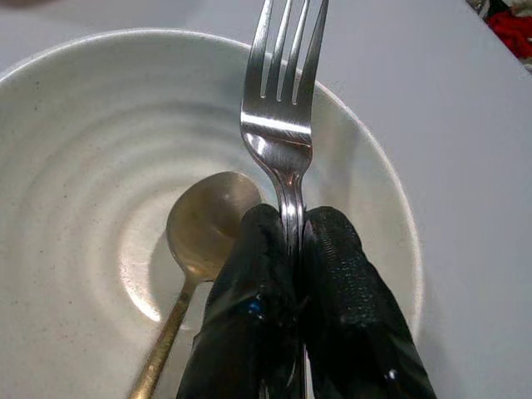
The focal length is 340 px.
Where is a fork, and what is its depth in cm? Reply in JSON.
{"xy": [276, 129], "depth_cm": 12.2}
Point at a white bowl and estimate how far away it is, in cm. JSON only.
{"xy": [117, 120], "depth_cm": 14.4}
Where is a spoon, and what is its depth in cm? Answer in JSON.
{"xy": [205, 215], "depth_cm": 14.3}
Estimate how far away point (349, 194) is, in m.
0.151
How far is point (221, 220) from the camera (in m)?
0.142
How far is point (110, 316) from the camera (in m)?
0.134
